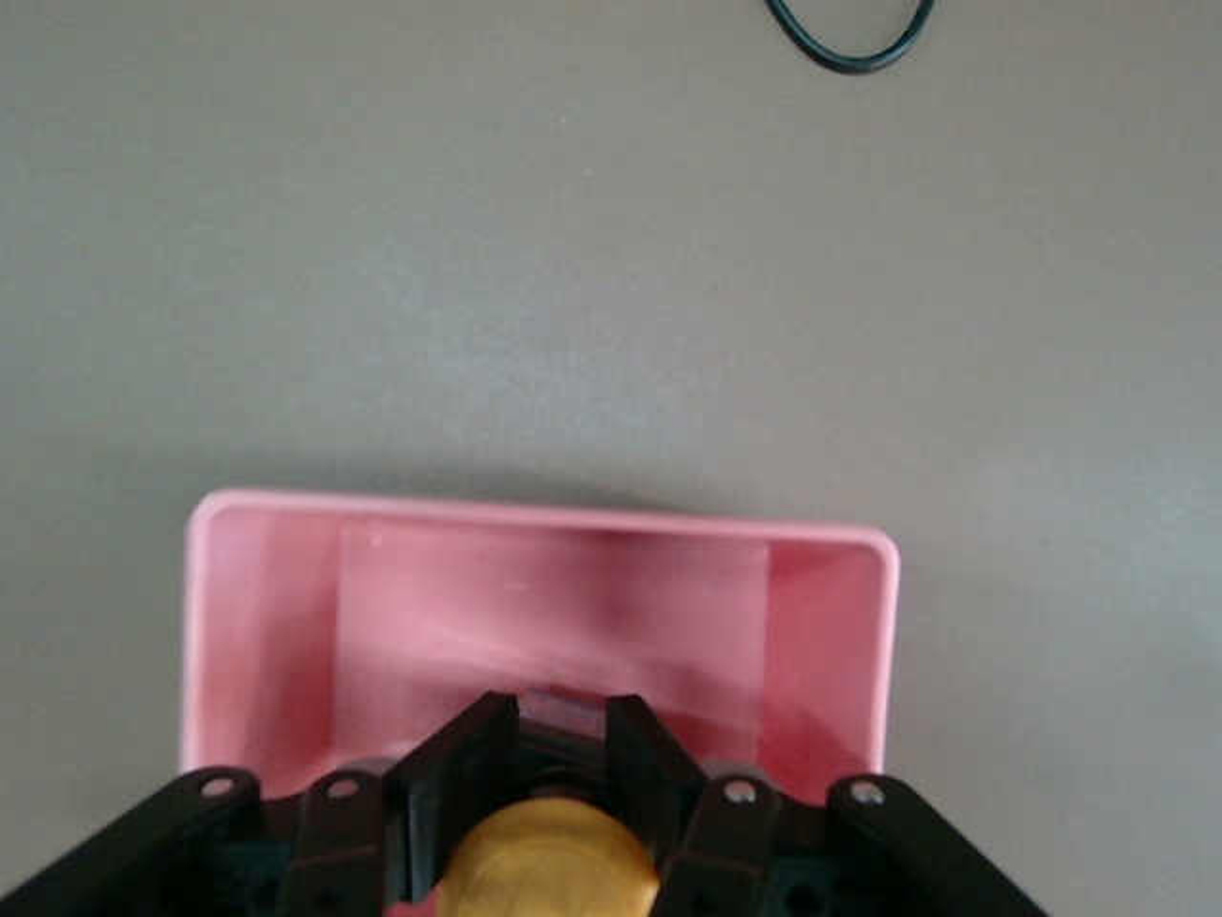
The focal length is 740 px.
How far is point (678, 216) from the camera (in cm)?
21.9
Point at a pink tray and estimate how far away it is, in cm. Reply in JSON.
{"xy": [350, 619], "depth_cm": 21.6}
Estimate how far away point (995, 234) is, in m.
0.225
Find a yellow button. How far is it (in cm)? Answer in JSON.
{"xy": [545, 858], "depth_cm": 11.7}
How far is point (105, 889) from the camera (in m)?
0.089
